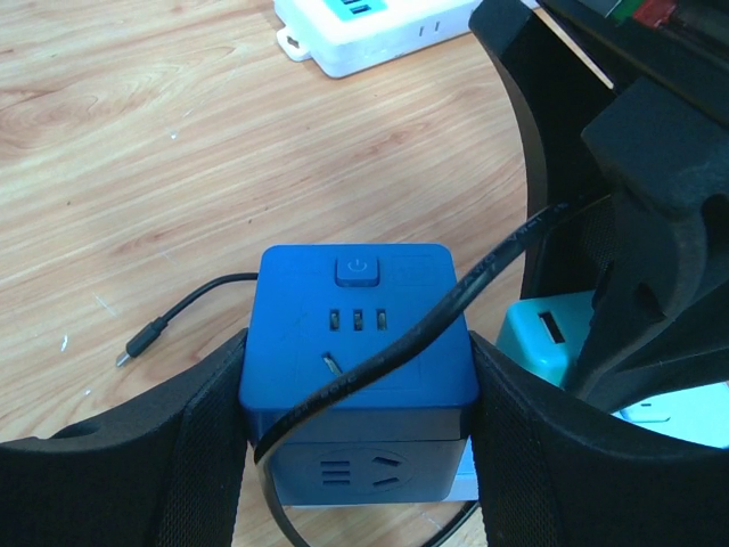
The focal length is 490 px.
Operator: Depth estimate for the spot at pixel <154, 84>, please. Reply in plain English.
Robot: Roughly 293 millimetres.
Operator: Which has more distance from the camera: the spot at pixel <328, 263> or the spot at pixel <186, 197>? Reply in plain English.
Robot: Looks like the spot at pixel <186, 197>.
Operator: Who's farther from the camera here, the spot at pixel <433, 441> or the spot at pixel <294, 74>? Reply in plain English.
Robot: The spot at pixel <294, 74> is further away.
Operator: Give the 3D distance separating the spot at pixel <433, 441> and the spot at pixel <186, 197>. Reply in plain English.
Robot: Straight line: 191 millimetres.
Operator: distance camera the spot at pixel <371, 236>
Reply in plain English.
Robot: 256 millimetres from the camera.
